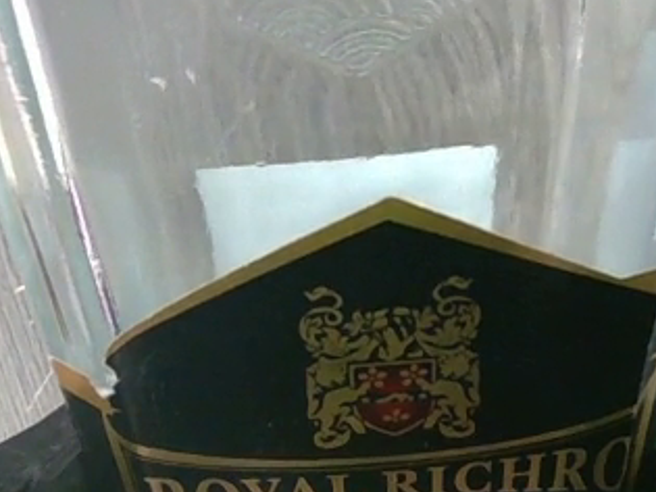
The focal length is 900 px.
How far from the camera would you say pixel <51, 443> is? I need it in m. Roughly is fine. Approx. 0.11 meters.
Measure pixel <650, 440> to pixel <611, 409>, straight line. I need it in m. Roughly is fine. Approx. 0.02 meters.
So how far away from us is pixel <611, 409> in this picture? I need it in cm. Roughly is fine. Approx. 8 centimeters.
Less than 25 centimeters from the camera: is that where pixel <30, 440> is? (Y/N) Y.
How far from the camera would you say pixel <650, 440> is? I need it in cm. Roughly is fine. Approx. 10 centimeters.
